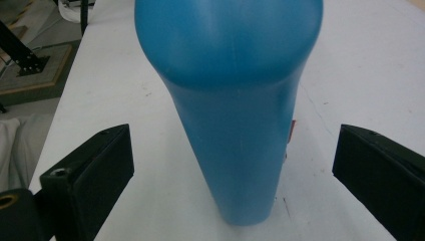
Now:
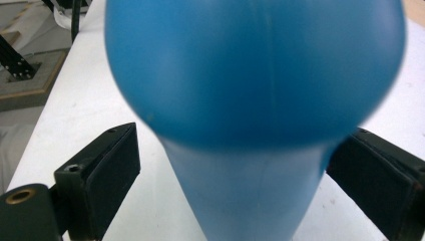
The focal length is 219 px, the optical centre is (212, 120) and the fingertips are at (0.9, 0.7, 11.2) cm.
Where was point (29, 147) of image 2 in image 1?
[51, 131]
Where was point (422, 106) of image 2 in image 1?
[417, 86]
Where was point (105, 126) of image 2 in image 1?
[119, 110]
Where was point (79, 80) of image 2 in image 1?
[91, 70]
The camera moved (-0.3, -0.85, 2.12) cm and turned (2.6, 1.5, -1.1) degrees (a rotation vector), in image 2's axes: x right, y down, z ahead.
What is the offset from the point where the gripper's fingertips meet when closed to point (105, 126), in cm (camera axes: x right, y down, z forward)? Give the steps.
Same point in image 1: (119, 110)
Lens distortion: small
With the camera's turn undone = (119, 110) rotated by (-2.6, -1.5, 1.1) degrees = (112, 118)
Shift in y = 118 - 126 = -8 px, too small to triangulate
Estimated depth: about 23.8 cm
Right of the camera = (x - centre x) * depth / focal length = (105 - 212) * 23.8 / 219 = -11.6 cm
Down from the camera = (y - centre y) * depth / focal length = (126 - 120) * 23.8 / 219 = 0.7 cm
From the fingertips = (right, down, depth) - fingertips = (-11.6, 0.7, 23.8) - (0.9, 0.7, 11.2) = (-12.5, 0.0, 12.6) cm
Would closing now pinch that exact spot? no
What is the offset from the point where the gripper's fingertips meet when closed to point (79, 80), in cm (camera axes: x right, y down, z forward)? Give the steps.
Same point in image 1: (91, 70)
Lens distortion: small
With the camera's turn undone = (91, 70) rotated by (-2.6, -1.5, 1.1) degrees = (86, 77)
Shift in x = 86 - 79 = 7 px, too small to triangulate
Estimated depth: about 29.3 cm
Right of the camera = (x - centre x) * depth / focal length = (79 - 212) * 29.3 / 219 = -17.8 cm
Down from the camera = (y - centre y) * depth / focal length = (80 - 120) * 29.3 / 219 = -5.4 cm
From the fingertips = (right, down, depth) - fingertips = (-17.8, -5.4, 29.3) - (0.9, 0.7, 11.2) = (-18.7, -6.1, 18.1) cm
Would closing now pinch that exact spot? no
